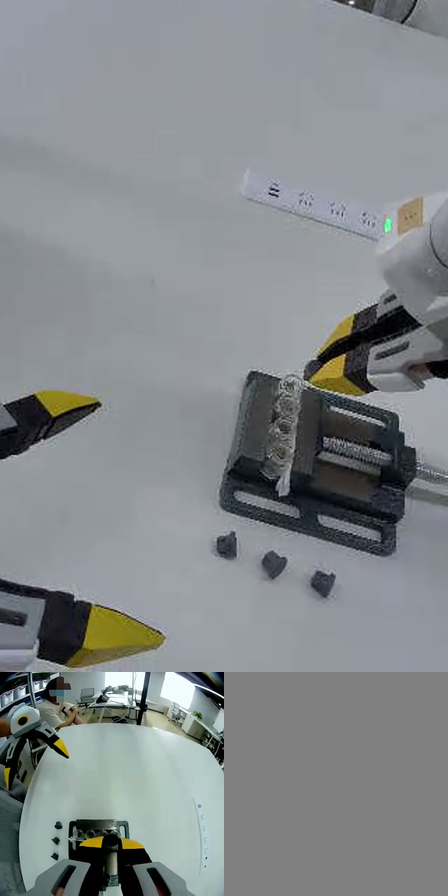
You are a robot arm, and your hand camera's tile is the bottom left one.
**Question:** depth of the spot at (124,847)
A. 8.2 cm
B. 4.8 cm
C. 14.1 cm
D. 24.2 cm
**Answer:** A. 8.2 cm

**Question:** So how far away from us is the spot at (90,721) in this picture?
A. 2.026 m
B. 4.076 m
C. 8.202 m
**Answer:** A. 2.026 m

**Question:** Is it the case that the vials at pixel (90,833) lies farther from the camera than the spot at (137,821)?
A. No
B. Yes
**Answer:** A. No

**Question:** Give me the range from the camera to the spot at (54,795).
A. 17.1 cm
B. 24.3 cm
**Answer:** B. 24.3 cm

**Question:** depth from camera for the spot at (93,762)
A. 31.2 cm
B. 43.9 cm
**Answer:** A. 31.2 cm

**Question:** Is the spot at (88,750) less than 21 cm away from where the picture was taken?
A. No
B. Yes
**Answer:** A. No

